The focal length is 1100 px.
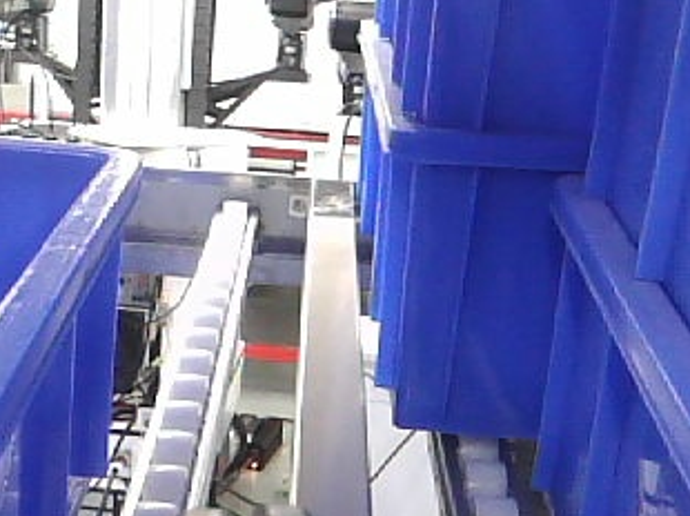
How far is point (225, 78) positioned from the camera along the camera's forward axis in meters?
2.339

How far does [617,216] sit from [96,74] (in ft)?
6.171

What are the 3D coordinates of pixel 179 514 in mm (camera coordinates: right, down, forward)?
(-81, 127, 530)

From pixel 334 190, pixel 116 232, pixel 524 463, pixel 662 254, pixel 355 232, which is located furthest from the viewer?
pixel 334 190

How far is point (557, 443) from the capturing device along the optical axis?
0.540 meters

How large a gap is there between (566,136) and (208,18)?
1775mm

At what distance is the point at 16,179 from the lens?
0.499 m

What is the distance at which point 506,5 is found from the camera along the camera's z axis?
525 millimetres

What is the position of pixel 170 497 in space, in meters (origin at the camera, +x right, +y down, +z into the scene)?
(-0.087, 0.120, 0.541)

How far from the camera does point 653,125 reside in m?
0.439

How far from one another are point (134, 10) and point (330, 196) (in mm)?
1420

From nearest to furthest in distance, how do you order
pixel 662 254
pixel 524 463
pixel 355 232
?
pixel 662 254
pixel 524 463
pixel 355 232

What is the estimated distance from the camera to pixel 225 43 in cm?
234.3

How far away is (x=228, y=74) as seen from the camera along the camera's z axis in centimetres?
235.5

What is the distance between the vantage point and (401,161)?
1.830ft

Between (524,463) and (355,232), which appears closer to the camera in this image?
(524,463)

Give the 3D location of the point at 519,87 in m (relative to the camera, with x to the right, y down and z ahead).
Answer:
(0.082, -0.080, 0.537)

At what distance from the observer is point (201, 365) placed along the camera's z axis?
684 mm

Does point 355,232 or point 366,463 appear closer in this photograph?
point 366,463

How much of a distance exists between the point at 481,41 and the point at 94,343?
0.230 m

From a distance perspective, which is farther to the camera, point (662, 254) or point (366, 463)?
point (366, 463)

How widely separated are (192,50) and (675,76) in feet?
6.327

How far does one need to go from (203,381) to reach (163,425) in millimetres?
57
